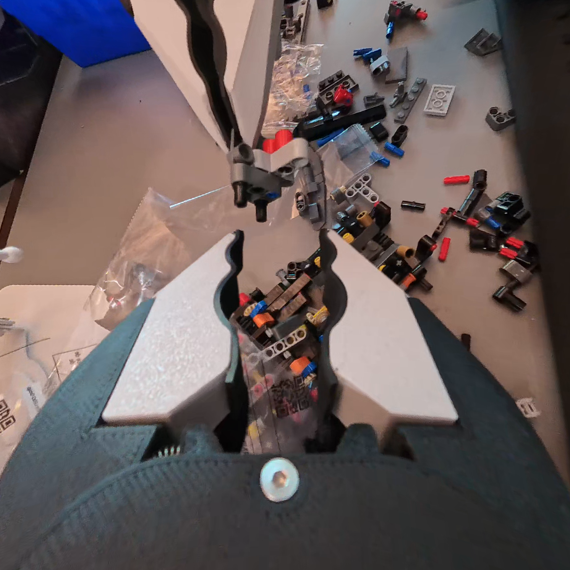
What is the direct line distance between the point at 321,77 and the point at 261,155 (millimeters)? 207 millimeters
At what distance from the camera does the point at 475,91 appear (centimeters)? 22.2 centimeters
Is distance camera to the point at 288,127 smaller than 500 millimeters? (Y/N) Y
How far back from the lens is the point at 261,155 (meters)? 0.118 meters
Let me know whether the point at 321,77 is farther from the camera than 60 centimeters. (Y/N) N
